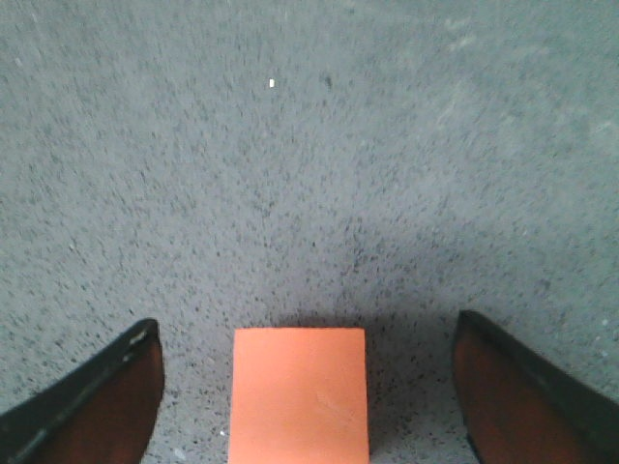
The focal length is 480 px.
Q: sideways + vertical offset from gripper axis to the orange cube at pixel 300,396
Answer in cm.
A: 0.6 centimetres to the left; 7.1 centimetres down.
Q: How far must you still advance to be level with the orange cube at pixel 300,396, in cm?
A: 6.7 centimetres.
